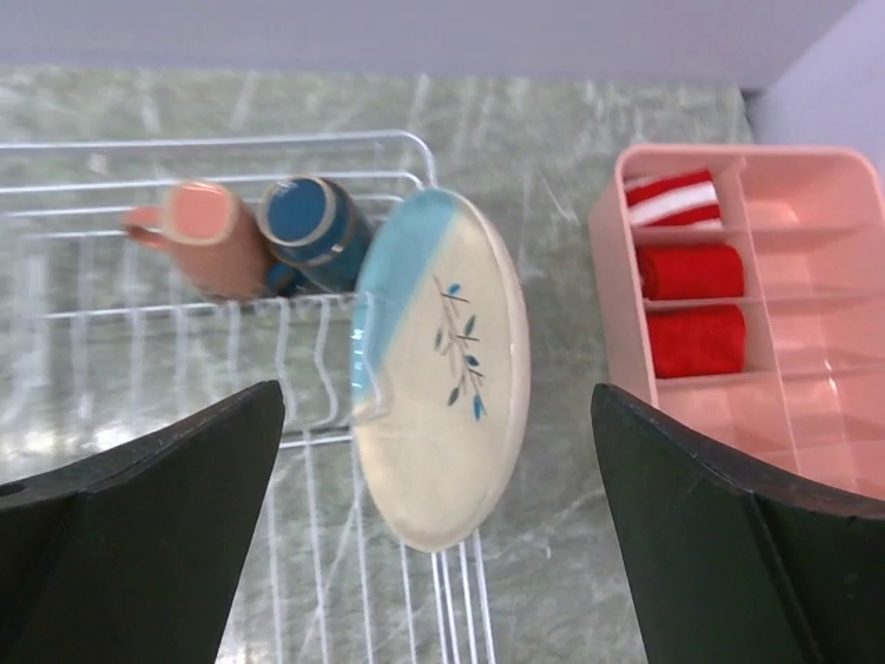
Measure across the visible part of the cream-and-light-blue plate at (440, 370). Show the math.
Actual size: about 19.4 cm
Opposite edges: (440, 190), (440, 548)
Size in the image = 548 - 190 = 358 px
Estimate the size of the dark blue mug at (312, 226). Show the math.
Actual size: about 7.5 cm
Opposite edges: (264, 198), (365, 257)
Size in the image = sqrt((365 - 264)^2 + (257 - 198)^2) = 117 px
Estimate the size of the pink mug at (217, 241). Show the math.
Actual size: about 8.0 cm
Opposite edges: (163, 202), (265, 277)
Size in the image = sqrt((265 - 163)^2 + (277 - 202)^2) = 127 px
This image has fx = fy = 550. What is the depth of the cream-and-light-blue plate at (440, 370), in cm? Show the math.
Depth = focal length * actual size / size in the image = 550 * 19.4 / 358 = 29.8 cm
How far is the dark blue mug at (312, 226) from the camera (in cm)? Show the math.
Depth = focal length * actual size / size in the image = 550 * 7.5 / 117 = 35.3 cm
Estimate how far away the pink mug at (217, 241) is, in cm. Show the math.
Depth = focal length * actual size / size in the image = 550 * 8.0 / 127 = 34.6 cm
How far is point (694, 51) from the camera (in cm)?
50.6
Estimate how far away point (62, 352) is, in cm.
40.2
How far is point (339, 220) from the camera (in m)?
0.347
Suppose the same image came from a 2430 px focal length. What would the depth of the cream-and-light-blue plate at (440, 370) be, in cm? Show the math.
Depth = focal length * actual size / size in the image = 2430 * 19.4 / 358 = 131.7 cm
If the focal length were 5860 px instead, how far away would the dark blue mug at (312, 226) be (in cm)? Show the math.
Depth = focal length * actual size / size in the image = 5860 * 7.5 / 117 = 375.6 cm
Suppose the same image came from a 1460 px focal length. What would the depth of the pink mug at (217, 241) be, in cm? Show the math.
Depth = focal length * actual size / size in the image = 1460 * 8.0 / 127 = 92.0 cm
